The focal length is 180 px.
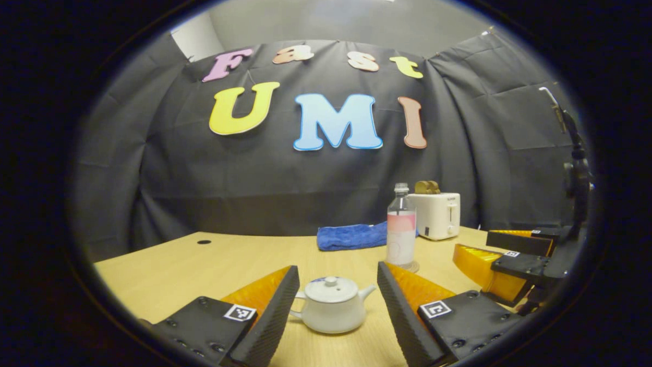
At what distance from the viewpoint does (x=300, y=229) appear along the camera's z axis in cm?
67.3

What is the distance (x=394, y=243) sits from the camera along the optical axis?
1.020ft

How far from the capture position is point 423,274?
26.7cm

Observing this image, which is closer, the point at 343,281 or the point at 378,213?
the point at 343,281

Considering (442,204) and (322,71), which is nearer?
(442,204)

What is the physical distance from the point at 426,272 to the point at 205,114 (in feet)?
3.69

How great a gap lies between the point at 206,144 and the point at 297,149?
1.491 feet

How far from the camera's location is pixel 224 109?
694 millimetres

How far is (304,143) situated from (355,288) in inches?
25.97

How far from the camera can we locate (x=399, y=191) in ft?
1.11

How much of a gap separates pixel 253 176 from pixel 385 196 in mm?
567

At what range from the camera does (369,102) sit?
30.22 inches

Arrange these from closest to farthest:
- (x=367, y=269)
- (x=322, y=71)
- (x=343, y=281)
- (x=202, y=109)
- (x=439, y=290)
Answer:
(x=439, y=290) → (x=343, y=281) → (x=367, y=269) → (x=202, y=109) → (x=322, y=71)

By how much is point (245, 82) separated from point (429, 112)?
42.00 inches

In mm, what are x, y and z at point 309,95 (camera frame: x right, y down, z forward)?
(-84, -495, 757)

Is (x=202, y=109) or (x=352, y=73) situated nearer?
(x=202, y=109)

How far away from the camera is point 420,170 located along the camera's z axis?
0.76 meters

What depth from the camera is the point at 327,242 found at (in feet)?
1.60

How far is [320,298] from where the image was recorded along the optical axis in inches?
5.50

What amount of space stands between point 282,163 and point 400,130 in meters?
0.58

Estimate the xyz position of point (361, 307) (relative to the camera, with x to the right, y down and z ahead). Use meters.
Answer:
(0.040, 0.159, 0.147)

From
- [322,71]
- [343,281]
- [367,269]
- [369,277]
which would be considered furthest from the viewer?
[322,71]

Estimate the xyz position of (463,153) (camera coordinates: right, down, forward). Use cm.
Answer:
(79.7, -21.4, 77.6)
